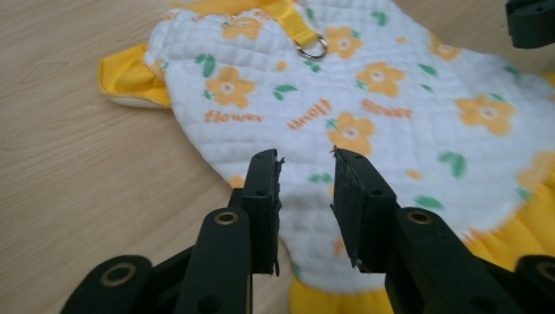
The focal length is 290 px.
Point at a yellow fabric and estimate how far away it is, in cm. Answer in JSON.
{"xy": [127, 81], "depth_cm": 17.9}
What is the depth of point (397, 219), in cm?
7.0
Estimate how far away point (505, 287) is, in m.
0.06
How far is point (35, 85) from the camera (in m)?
0.19
